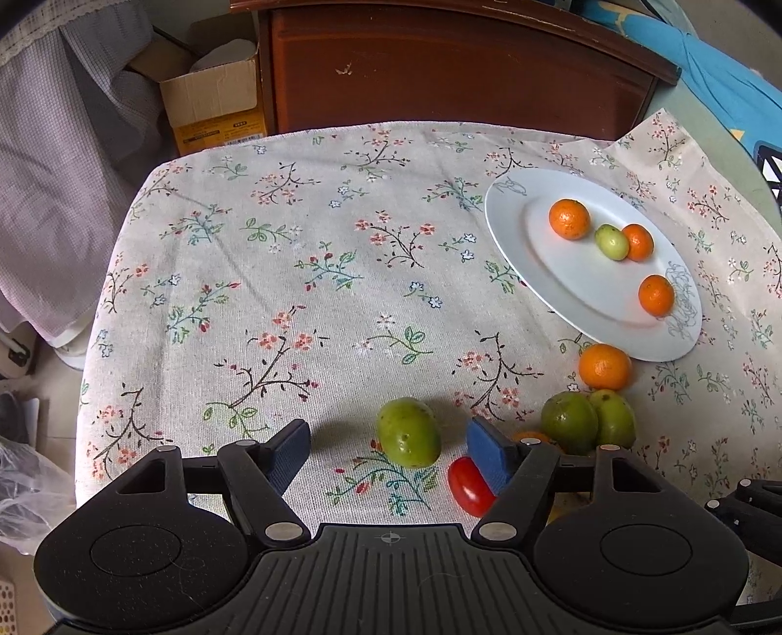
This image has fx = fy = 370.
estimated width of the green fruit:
2.5cm.
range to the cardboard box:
34.7cm.
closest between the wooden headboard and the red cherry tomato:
The red cherry tomato.
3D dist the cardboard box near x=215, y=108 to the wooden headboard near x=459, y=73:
29.2cm.
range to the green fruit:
14.9cm.
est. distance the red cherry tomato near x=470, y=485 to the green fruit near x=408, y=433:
3.6cm.
